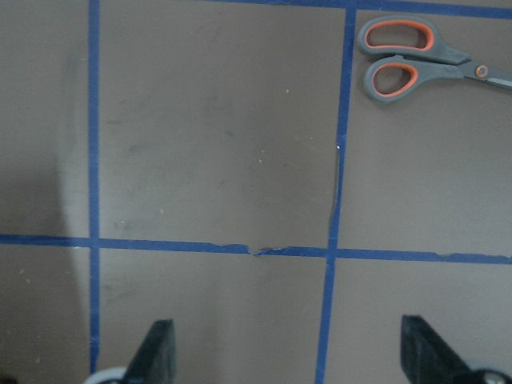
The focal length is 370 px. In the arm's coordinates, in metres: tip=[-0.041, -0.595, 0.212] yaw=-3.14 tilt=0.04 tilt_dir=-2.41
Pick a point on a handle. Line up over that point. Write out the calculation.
Handle: pixel (436, 51)
Spot straight below the gripper: (265, 234)
Error right in the picture ≈ 0.161 m
Error up in the picture ≈ 0.171 m
Picture right, in the arm's axes = (cos(yaw), sin(yaw)) = (cos(-3.14), sin(-3.14)) = (-1.000, -0.002)
Picture up, in the arm's axes = (-sin(yaw), cos(yaw)) = (0.002, -1.000)
Move = error right × picture right + error up × picture up = 0.161 × (-1.000, -0.002) + 0.171 × (0.002, -1.000) = (-0.161, -0.171) m
New position = tip + move = (-0.041, -0.595) + (-0.161, -0.171) = (-0.202, -0.766) m
Length of the move = √((-0.161)² + (-0.171)²) = 0.235 m
Lined up before moving (within 0.02 m)? 0.235 ≥ 0.02, so no
